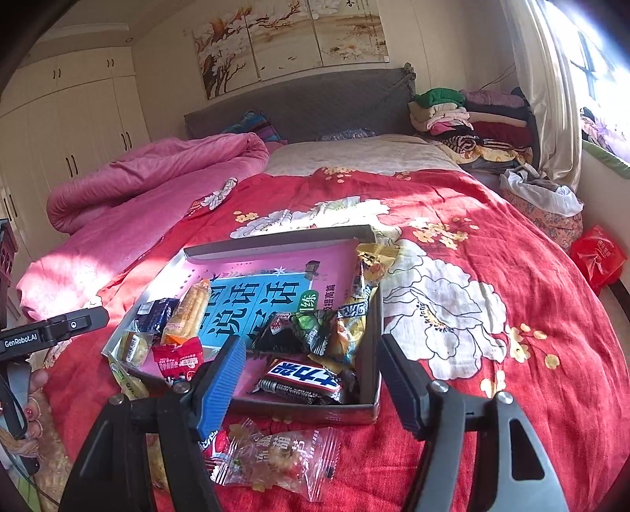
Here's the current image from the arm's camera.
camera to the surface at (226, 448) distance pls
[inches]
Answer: The surface at (226, 448) sits about 5.2 inches away.
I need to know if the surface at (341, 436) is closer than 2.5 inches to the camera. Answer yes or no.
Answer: no
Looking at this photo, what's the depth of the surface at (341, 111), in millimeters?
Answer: I'd say 1627 millimeters.
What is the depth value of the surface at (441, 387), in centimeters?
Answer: Somewhere near 6.9 centimeters.
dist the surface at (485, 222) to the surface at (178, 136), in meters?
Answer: It's about 2.889 meters.
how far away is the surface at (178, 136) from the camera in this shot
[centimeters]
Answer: 206.7 centimeters.
